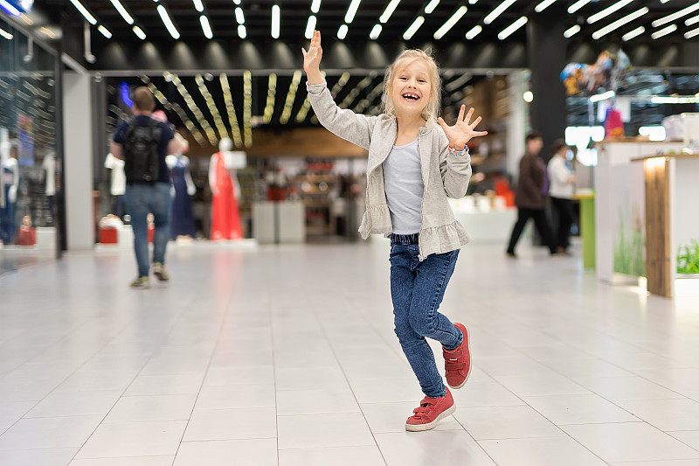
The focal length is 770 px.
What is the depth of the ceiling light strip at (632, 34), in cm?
1138.3
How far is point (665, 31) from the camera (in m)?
11.312
